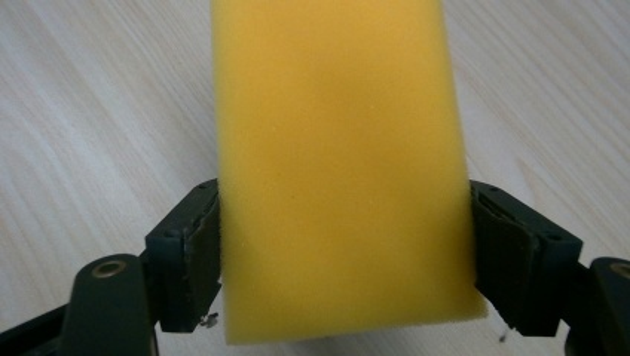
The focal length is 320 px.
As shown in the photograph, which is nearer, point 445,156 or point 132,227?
point 445,156

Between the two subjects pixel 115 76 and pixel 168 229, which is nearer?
pixel 168 229

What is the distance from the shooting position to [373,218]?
0.084m

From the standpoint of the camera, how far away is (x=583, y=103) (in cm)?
17.9

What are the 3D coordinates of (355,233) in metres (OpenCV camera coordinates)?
(0.011, 0.015, 0.084)

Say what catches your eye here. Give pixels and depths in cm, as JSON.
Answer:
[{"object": "sponge", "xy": [338, 162], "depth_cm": 8.6}]

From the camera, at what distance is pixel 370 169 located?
85 millimetres

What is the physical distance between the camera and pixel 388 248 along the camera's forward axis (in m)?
0.084

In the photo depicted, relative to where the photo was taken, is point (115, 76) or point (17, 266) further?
point (115, 76)

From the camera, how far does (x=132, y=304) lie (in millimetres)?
54

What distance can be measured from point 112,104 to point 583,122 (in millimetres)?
245

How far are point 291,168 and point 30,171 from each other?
133 millimetres

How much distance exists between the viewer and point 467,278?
8.4 centimetres

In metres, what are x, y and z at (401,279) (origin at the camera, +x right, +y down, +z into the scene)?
(0.023, 0.026, 0.083)

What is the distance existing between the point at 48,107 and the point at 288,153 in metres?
0.135

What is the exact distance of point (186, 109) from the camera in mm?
155

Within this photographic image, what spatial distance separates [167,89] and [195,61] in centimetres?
2.0

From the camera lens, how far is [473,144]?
0.167 metres
